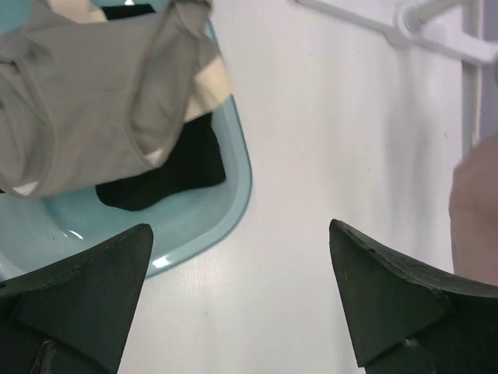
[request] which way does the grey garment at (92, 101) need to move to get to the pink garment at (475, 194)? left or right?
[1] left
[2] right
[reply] 2
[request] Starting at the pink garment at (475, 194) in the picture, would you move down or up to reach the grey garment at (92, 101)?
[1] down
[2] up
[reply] 2
